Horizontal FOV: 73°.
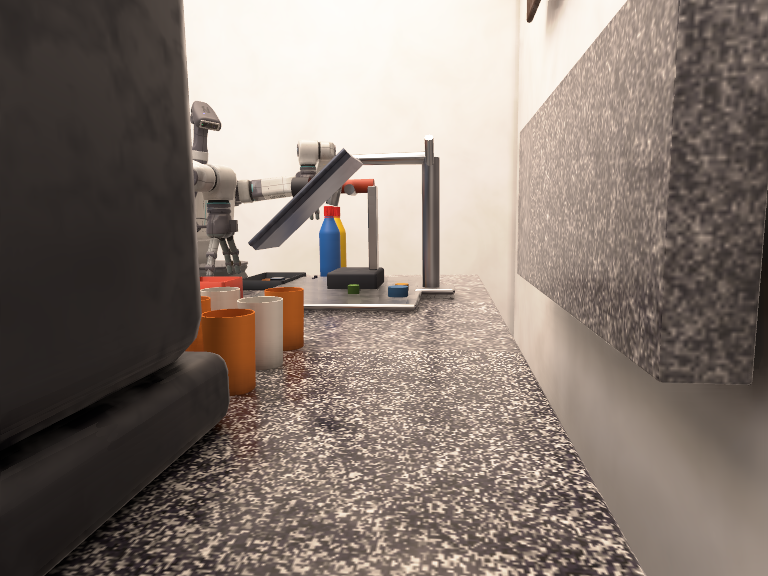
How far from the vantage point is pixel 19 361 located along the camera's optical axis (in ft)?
0.809

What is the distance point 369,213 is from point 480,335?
23.63 inches

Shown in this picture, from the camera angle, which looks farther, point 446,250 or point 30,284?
point 446,250

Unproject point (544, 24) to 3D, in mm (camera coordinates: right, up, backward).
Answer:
(603, 989, -1944)

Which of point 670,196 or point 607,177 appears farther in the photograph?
point 607,177

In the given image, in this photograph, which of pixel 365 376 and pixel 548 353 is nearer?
pixel 365 376

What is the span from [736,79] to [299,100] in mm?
2538

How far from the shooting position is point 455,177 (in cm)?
275.4

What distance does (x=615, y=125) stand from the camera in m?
0.741

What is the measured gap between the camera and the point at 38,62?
258mm

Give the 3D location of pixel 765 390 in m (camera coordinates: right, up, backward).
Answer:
(0.432, -0.116, -0.587)

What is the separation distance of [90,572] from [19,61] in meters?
0.265

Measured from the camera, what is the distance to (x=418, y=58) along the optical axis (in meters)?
2.699

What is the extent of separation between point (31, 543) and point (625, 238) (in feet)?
2.279

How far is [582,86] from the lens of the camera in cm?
92.4

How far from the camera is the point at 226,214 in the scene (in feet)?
4.338

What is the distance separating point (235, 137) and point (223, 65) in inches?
15.23

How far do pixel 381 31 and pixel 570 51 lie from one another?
4.769 feet

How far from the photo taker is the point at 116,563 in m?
0.288

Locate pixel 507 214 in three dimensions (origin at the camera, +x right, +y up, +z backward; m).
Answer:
(0.655, 0.390, -2.745)

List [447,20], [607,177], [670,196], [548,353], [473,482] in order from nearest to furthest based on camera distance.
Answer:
[473,482] → [670,196] → [607,177] → [548,353] → [447,20]

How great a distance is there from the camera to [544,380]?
192.6 centimetres

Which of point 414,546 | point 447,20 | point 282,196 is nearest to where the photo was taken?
point 414,546
